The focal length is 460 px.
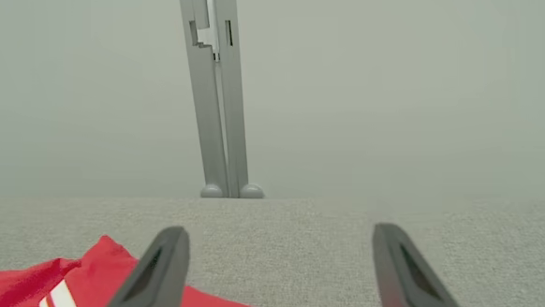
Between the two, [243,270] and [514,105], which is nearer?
[243,270]

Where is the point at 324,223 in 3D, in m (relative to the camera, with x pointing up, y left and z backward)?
(-0.063, -0.047, -0.409)

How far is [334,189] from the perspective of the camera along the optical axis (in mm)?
759

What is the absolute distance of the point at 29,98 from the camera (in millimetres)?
757

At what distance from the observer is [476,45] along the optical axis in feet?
2.14

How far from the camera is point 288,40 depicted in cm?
67.9

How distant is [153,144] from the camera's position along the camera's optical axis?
766mm

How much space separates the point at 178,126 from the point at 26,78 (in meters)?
0.25

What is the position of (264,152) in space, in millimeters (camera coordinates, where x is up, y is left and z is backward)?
(1, 11, -750)

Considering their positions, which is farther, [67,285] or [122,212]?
[122,212]

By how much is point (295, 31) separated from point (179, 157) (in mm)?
276

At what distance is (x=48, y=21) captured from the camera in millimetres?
707

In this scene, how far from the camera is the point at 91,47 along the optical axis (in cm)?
71.4

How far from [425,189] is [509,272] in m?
0.42

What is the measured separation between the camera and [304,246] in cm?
36.7

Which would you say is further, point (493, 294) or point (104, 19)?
point (104, 19)

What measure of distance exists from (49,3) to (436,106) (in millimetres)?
587

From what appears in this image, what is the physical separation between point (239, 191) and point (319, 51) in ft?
0.87

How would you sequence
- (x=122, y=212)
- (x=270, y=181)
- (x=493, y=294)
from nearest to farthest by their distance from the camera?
1. (x=493, y=294)
2. (x=122, y=212)
3. (x=270, y=181)

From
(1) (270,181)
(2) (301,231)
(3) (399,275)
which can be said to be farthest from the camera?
(1) (270,181)

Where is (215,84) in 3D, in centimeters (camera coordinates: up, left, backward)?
(10.2, 8.5, -71.6)

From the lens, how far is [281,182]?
766 mm

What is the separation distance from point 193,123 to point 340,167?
0.24 metres
